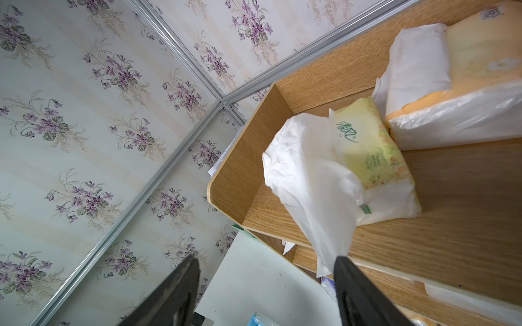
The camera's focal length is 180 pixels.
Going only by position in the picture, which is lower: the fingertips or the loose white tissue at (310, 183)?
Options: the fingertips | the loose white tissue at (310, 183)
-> the fingertips
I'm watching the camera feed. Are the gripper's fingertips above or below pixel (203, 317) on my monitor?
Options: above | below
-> above
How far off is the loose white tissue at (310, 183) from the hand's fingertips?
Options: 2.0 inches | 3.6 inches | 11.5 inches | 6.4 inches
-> 2.0 inches
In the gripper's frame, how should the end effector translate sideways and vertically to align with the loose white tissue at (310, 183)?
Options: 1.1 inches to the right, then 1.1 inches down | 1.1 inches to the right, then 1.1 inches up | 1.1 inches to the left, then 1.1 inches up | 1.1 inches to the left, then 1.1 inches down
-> 1.1 inches to the right, then 1.1 inches up
